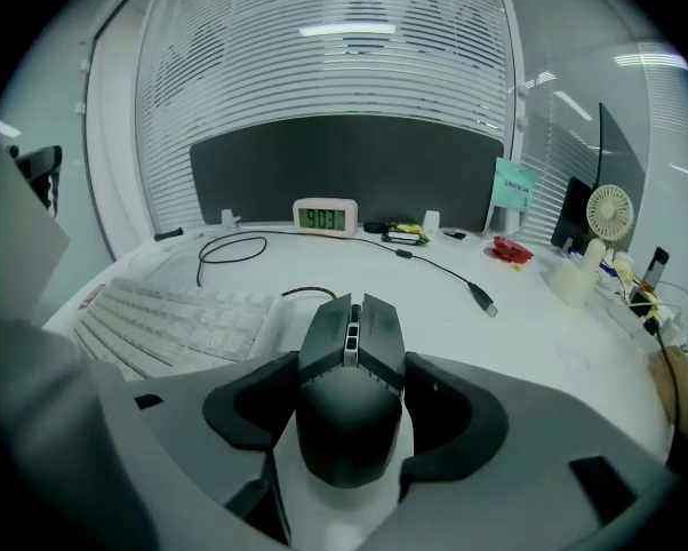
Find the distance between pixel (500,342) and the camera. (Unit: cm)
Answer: 15.3 centimetres
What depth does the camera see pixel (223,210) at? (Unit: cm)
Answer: 40.3 centimetres
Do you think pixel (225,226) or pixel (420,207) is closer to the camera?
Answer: pixel (420,207)
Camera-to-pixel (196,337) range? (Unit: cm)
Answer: 11.3 centimetres
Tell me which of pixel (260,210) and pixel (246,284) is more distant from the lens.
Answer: pixel (260,210)
